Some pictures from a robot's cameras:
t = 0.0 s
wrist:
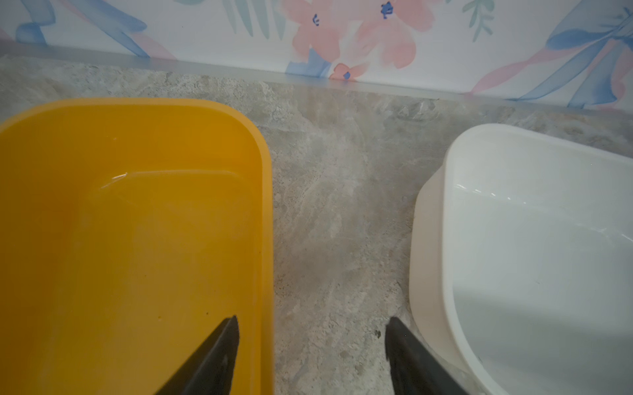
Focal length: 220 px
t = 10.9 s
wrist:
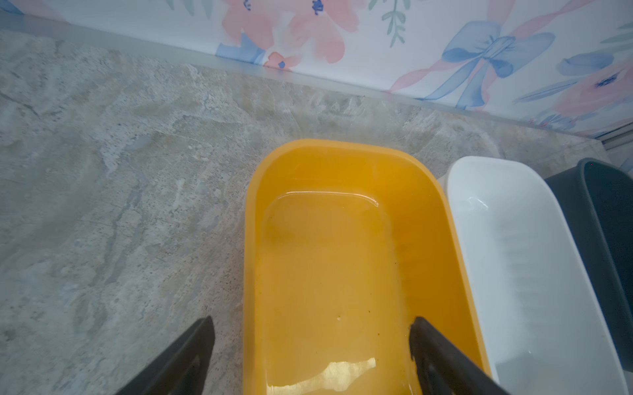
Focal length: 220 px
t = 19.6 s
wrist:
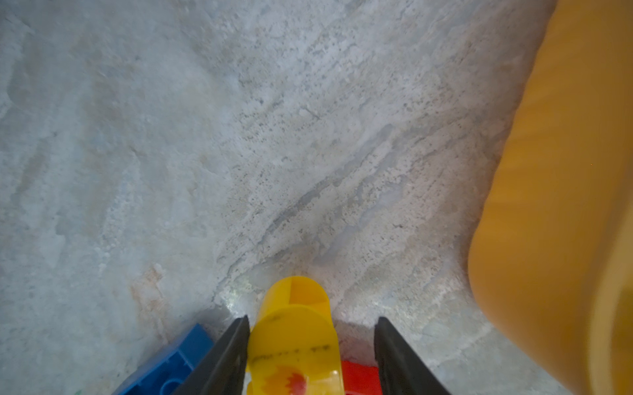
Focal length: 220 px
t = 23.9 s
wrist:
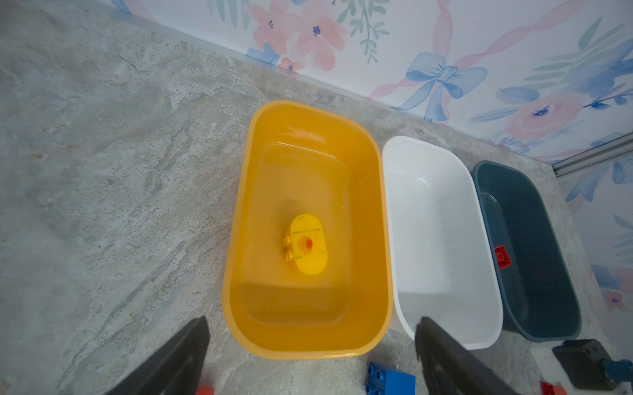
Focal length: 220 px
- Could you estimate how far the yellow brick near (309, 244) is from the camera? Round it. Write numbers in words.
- Twenty-four centimetres.
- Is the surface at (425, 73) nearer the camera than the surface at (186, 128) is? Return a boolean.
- False
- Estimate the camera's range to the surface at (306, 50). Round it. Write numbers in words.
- Thirty-six centimetres.
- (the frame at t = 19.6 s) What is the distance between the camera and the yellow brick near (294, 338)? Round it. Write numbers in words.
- Nine centimetres.
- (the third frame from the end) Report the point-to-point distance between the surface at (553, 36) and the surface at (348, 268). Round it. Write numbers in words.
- Thirty-seven centimetres.
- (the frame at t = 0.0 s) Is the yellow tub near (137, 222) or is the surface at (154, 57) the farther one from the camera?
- The surface at (154, 57).
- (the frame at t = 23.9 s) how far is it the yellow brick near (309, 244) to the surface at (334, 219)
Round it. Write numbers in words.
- Seven centimetres.
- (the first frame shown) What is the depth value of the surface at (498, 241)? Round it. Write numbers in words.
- Nineteen centimetres.
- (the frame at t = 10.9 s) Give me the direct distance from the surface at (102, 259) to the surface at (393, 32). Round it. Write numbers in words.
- Thirty-four centimetres.
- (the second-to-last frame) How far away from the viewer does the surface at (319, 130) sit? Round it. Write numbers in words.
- Twelve centimetres.
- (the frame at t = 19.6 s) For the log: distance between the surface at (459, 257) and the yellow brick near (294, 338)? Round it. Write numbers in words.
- Ten centimetres.
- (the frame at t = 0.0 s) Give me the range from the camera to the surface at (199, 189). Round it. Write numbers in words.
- Nineteen centimetres.
